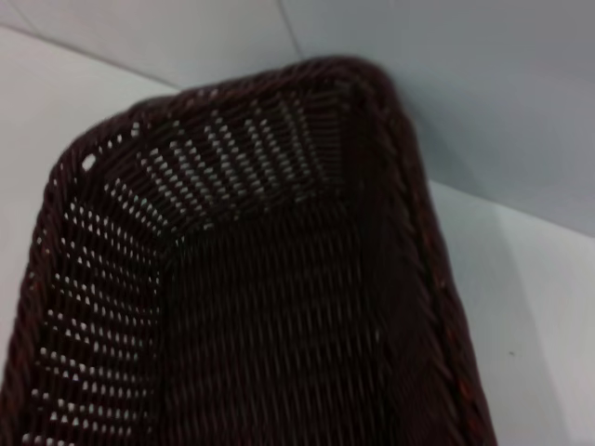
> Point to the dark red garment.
dark red garment not visible
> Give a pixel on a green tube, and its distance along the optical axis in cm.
not in view
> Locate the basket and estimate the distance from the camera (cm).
<259, 306>, 42 cm
